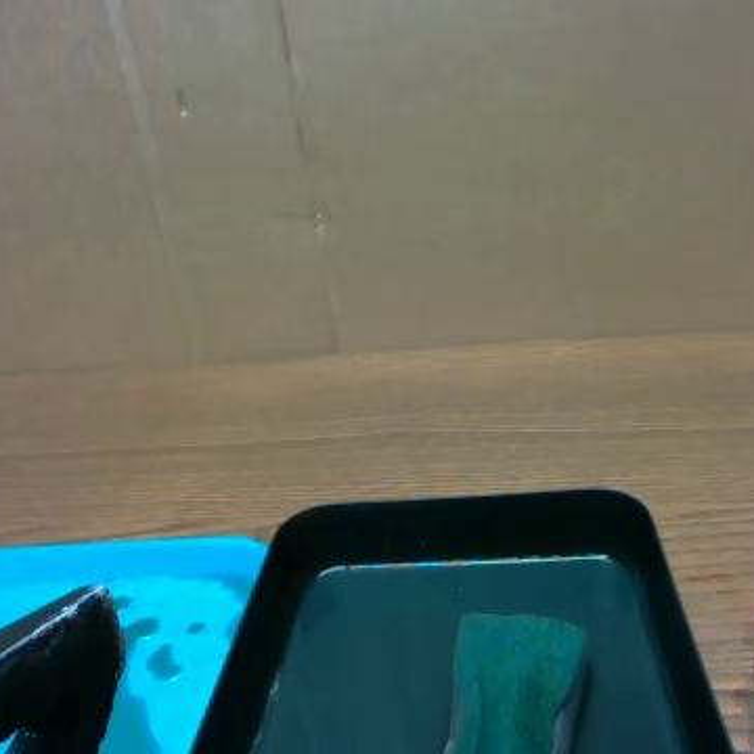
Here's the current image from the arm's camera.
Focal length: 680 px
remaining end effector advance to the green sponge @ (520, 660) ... 6 inches.
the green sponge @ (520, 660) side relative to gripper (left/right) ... Right.
